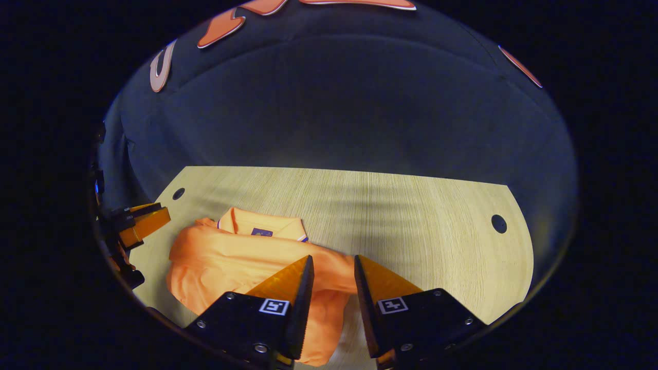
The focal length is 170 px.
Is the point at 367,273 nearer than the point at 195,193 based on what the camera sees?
Yes

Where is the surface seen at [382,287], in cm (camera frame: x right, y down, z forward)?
(3.5, 7.3, 8.7)

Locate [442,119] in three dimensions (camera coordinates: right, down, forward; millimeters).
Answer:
(170, -119, 184)

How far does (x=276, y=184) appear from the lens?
320 millimetres

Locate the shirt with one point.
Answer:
(247,262)

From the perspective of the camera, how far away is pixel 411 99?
17.5 cm

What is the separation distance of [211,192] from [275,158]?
18.3 cm

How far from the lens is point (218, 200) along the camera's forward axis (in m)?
0.30

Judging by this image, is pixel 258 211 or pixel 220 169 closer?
pixel 258 211

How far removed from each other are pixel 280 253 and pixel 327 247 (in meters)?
0.07

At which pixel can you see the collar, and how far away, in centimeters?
(261, 228), 23.8 centimeters

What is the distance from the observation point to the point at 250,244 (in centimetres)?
20.6

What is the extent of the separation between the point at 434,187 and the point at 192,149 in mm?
634

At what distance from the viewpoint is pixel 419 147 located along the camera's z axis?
242 millimetres

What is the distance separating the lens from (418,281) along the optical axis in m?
0.16

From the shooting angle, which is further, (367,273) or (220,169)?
(220,169)

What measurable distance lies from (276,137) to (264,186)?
113mm

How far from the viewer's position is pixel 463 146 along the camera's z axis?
0.683 feet

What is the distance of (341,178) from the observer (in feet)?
1.04
